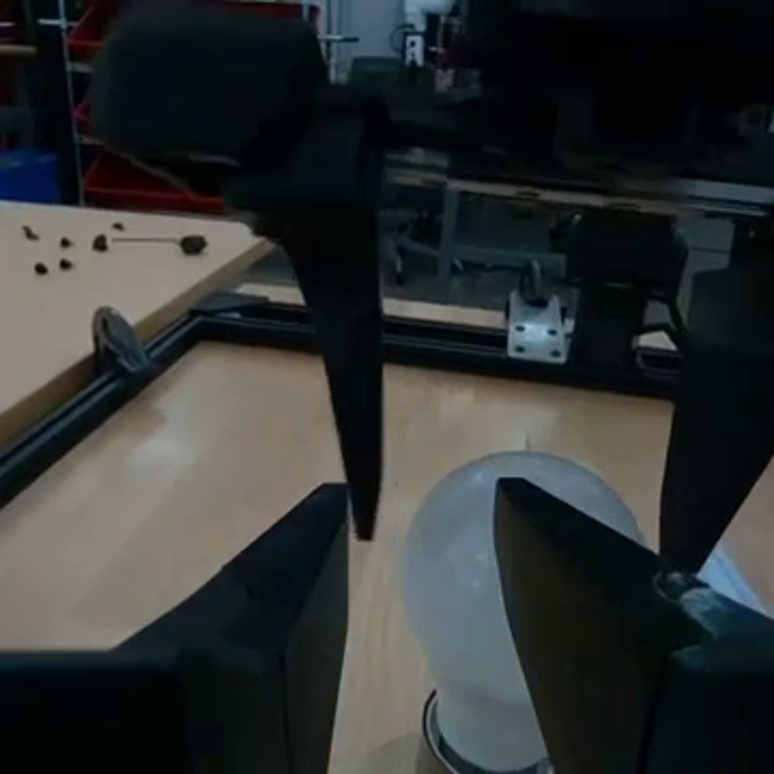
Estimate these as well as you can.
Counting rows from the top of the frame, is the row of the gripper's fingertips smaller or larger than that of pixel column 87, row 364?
larger

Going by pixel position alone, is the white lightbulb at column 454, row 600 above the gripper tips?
no

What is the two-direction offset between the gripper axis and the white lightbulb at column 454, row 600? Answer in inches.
right: 0.4 in, down: 1.7 in

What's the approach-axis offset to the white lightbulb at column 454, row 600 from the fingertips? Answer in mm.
around 38 mm

